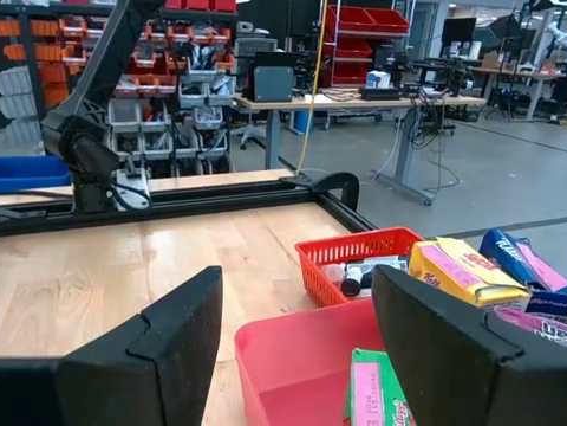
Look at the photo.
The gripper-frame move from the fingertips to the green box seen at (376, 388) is 4.2 cm right, 7.8 cm down and 3.7 cm forward.
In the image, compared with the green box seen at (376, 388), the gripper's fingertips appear higher.
